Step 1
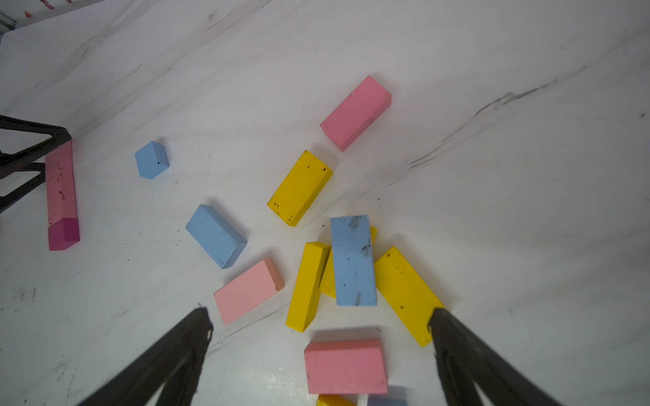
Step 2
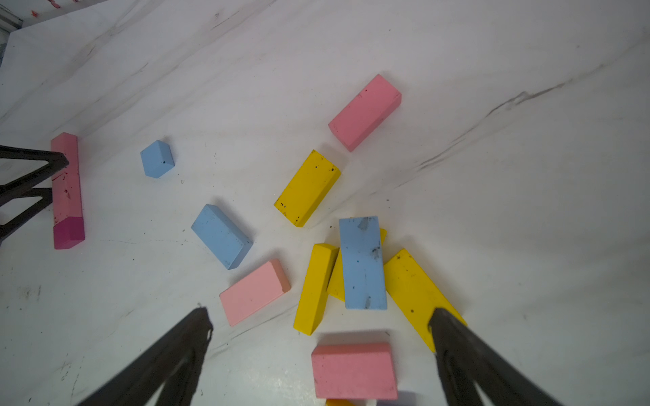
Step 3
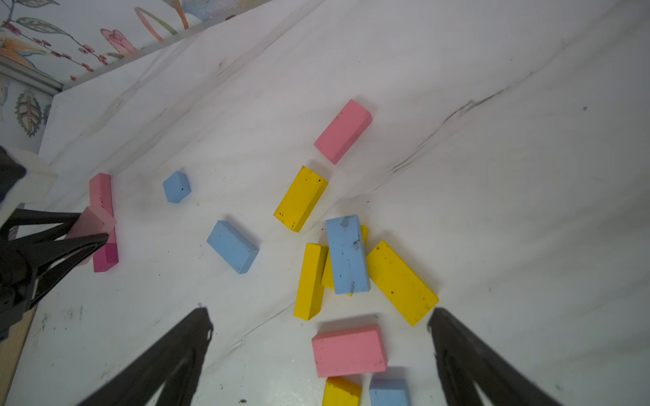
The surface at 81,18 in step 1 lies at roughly 37.6cm from the camera.
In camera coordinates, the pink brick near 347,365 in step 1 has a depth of 17.1cm.
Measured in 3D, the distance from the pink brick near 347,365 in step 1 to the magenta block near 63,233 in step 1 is 36.3cm.
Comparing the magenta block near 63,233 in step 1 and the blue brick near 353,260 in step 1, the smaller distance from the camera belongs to the blue brick.
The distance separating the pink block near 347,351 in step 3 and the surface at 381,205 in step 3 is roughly 12.5cm.
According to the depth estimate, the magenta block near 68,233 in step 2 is 27.9cm from the camera.
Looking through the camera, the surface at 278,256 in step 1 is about 21.6cm away.
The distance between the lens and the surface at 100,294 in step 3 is 34.0cm.
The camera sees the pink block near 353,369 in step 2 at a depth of 16.8cm.
